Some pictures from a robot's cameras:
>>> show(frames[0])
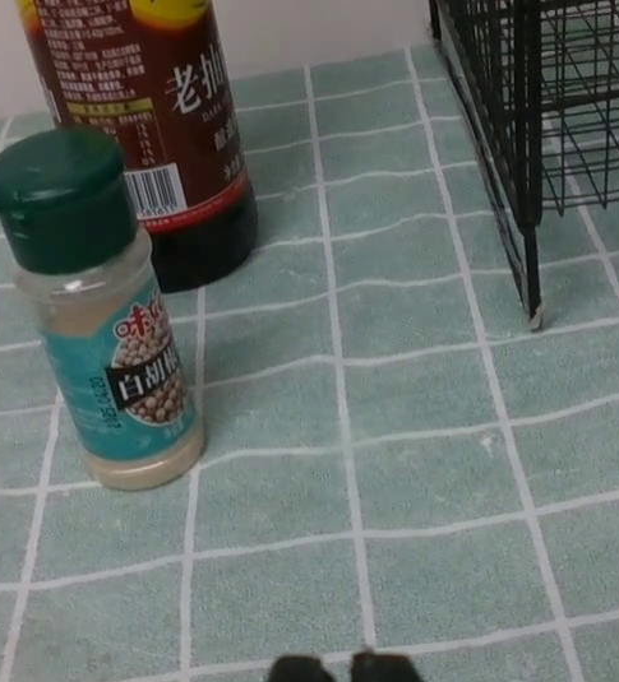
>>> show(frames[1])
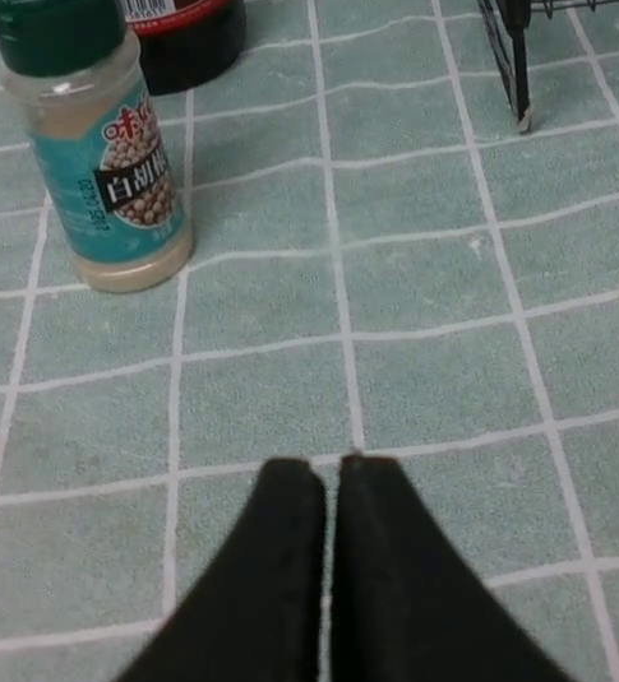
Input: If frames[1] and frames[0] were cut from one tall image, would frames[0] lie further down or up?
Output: Up.
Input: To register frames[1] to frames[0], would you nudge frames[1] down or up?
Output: Down.
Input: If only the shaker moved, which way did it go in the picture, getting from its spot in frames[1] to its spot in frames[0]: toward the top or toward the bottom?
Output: Toward the bottom.
